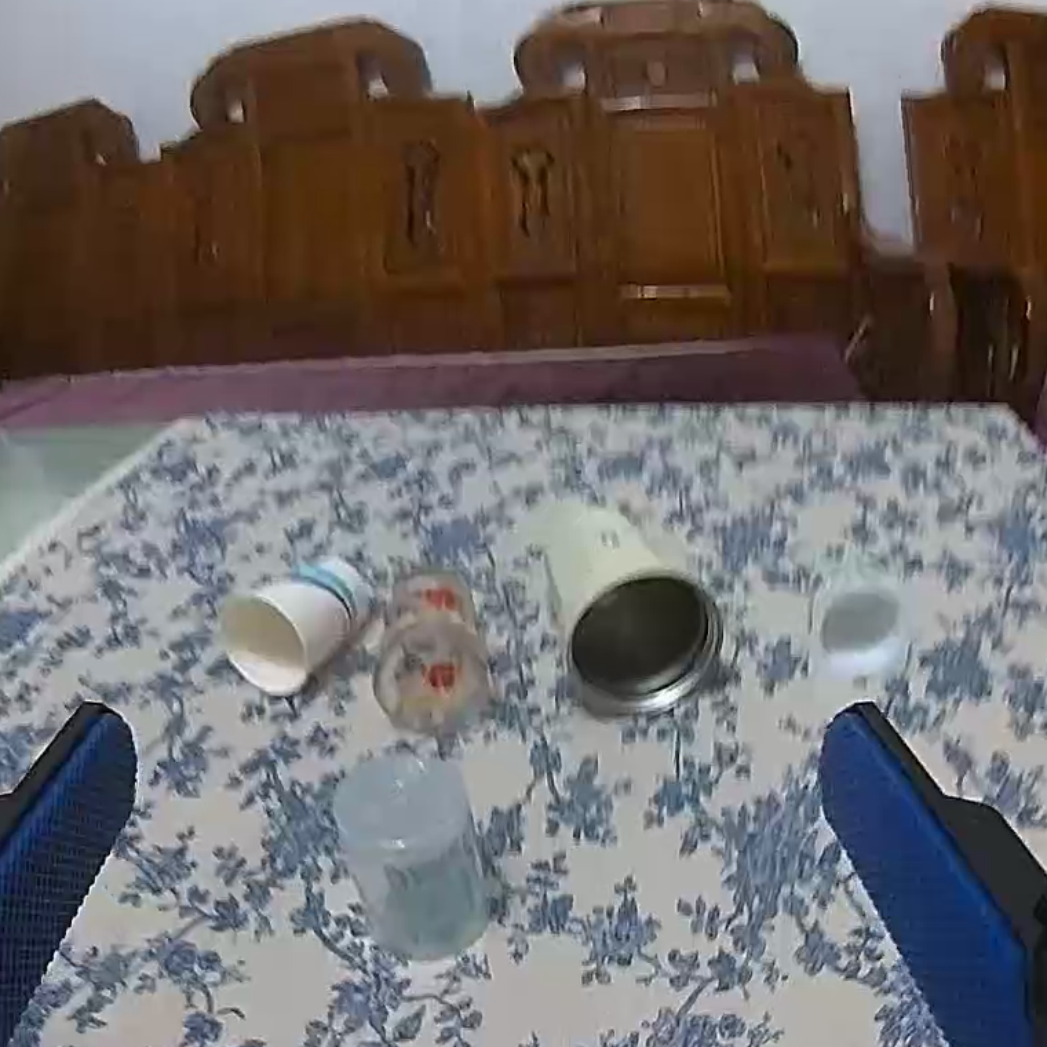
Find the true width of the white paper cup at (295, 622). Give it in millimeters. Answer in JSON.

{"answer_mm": 64}

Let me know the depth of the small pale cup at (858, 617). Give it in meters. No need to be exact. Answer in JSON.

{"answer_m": 0.46}

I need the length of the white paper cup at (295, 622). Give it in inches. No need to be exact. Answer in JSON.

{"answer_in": 4}

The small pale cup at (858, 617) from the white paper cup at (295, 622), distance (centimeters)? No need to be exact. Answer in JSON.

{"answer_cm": 34}

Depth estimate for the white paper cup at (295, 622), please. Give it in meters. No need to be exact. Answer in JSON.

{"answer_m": 0.50}

